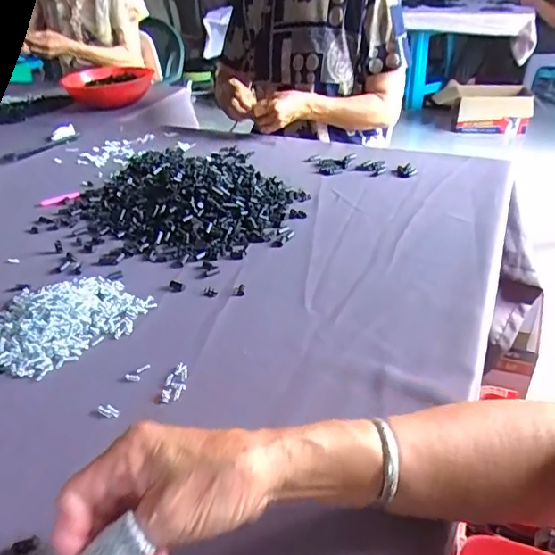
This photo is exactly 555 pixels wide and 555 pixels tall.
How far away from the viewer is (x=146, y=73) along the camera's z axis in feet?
4.398

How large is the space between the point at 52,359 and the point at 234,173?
0.467 m

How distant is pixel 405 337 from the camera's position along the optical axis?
1.686 ft

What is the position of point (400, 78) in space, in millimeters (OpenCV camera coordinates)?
(253, -409, 1029)

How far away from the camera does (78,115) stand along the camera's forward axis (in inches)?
51.59

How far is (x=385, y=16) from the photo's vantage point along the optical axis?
92.8 centimetres

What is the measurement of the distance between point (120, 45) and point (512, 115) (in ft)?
6.480

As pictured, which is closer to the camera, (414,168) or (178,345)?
(178,345)

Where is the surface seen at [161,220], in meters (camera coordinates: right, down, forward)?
(-0.165, -0.080, 0.708)

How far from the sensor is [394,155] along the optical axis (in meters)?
0.898

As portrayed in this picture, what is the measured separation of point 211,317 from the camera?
552 millimetres

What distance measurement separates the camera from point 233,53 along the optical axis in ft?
3.869

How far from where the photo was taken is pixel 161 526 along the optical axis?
0.252 metres

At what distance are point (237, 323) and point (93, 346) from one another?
0.498ft

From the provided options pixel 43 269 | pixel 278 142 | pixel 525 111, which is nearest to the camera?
pixel 43 269

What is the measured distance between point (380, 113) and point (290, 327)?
28.48 inches

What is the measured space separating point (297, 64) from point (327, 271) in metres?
0.615

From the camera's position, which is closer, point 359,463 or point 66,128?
point 359,463

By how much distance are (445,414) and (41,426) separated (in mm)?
335

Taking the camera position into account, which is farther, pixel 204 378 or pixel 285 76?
pixel 285 76

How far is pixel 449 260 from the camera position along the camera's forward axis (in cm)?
62.4

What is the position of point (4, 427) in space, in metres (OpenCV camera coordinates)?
(-0.236, 0.130, 0.433)

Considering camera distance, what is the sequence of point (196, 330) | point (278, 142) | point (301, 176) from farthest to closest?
1. point (278, 142)
2. point (301, 176)
3. point (196, 330)
